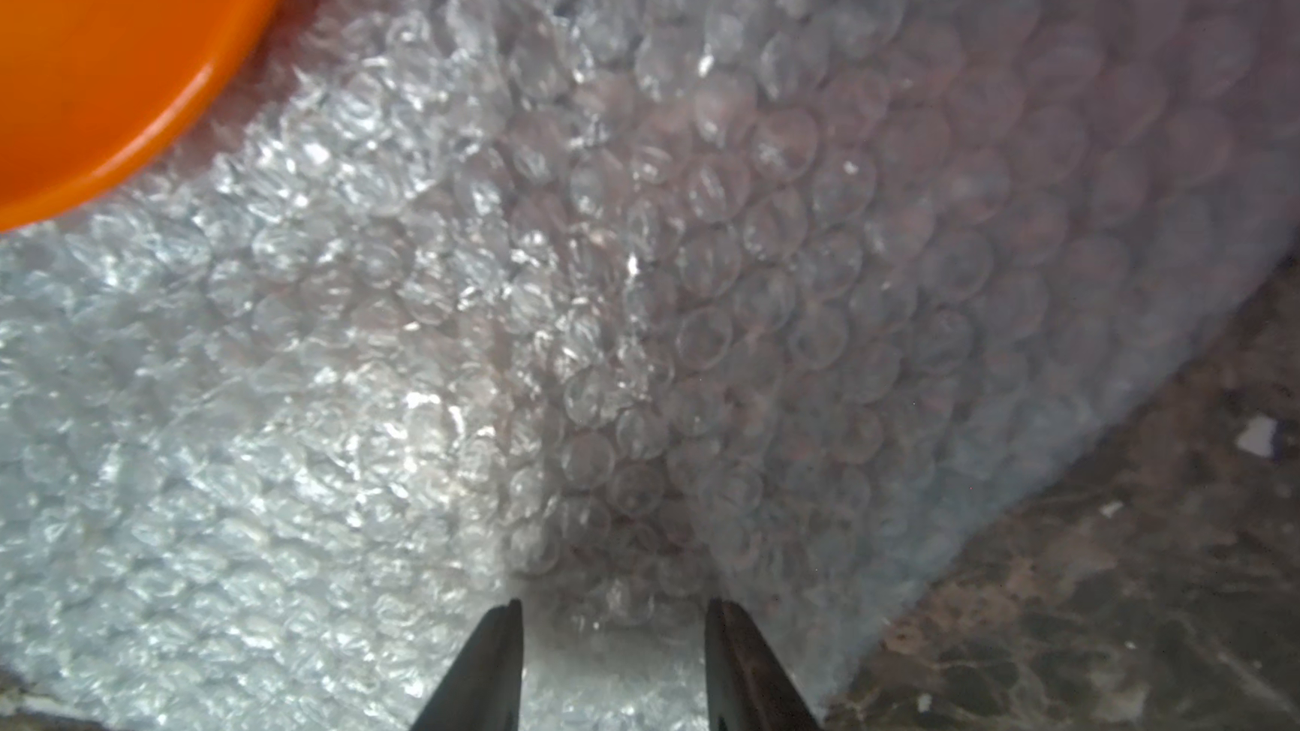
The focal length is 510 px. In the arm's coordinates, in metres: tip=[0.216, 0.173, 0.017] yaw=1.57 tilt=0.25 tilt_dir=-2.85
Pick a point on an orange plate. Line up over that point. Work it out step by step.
Orange plate: at (85, 0)
Where the gripper would land: (612, 606)
Offset right in the picture ≈ -0.080 m
Offset up in the picture ≈ 0.100 m
Picture right, in the arm's axes = (cos(yaw), sin(yaw)) = (cos(1.57), sin(1.57)) = (0.001, 1.000)
Picture up, in the arm's axes = (-sin(yaw), cos(yaw)) = (-1.000, 0.001)
Move = offset right × picture right + offset up × picture up = -0.080 × (0.001, 1.000) + 0.100 × (-1.000, 0.001) = (-0.100, -0.080) m
New position = tip + move = (0.216, 0.173) + (-0.100, -0.080) = (0.116, 0.093) m
Distance to move = √((-0.100)² + (-0.080)²) = 0.128 m
Lined up to begin with (within 0.02 m)? 0.128 ≥ 0.02, so no
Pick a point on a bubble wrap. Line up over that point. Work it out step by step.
Bubble wrap: at (666, 253)
Where the gripper would land: (612, 606)
Offset right in the picture ≈ 0.009 m
Offset up in the picture ≈ 0.065 m
Picture right, in the arm's axes = (cos(yaw), sin(yaw)) = (cos(1.57), sin(1.57)) = (0.001, 1.000)
Picture up, in the arm's axes = (-sin(yaw), cos(yaw)) = (-1.000, 0.001)
Move = offset right × picture right + offset up × picture up = 0.009 × (0.001, 1.000) + 0.065 × (-1.000, 0.001) = (-0.065, 0.009) m
New position = tip + move = (0.216, 0.173) + (-0.065, 0.009) = (0.151, 0.182) m
Distance to move = √((-0.065)² + 0.009²) = 0.066 m
Lined up to begin with (within 0.02 m)? 0.066 ≥ 0.02, so no
